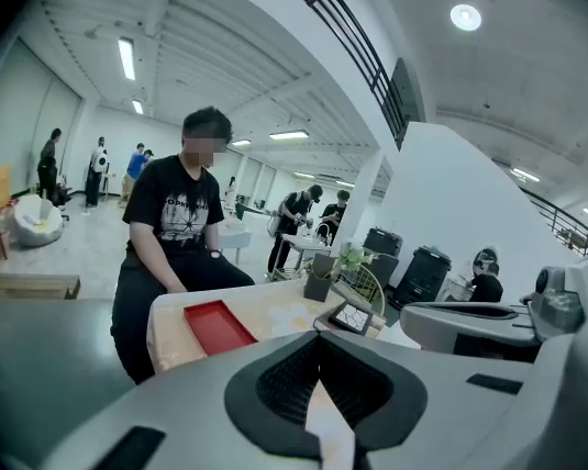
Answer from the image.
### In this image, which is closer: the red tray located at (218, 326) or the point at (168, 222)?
The red tray located at (218, 326).

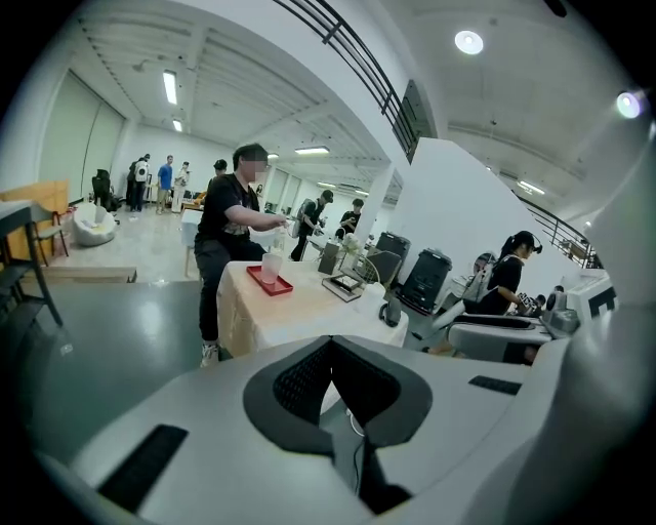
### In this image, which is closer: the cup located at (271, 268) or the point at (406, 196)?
The cup located at (271, 268).

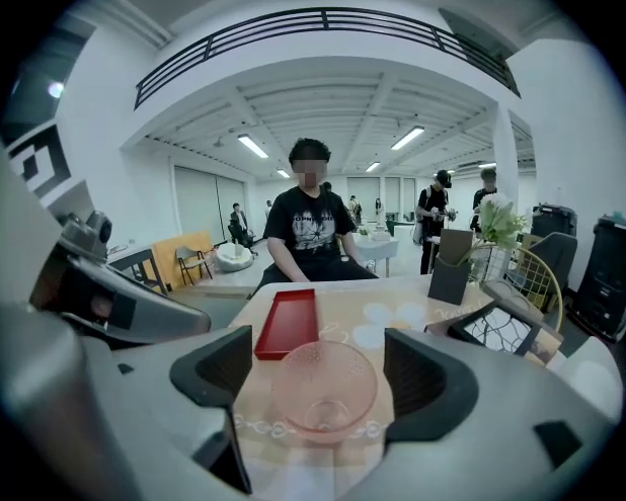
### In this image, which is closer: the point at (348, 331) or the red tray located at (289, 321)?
The point at (348, 331).

